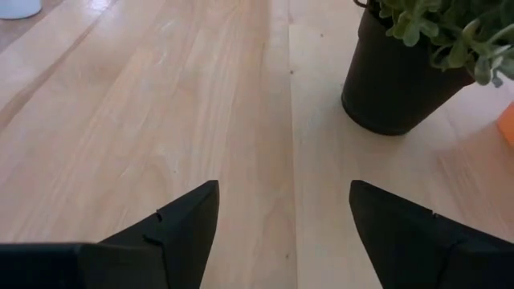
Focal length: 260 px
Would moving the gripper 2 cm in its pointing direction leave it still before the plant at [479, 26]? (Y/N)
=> N
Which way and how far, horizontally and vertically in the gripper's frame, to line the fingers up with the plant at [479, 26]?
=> right: 0.068 m, up: 0.063 m
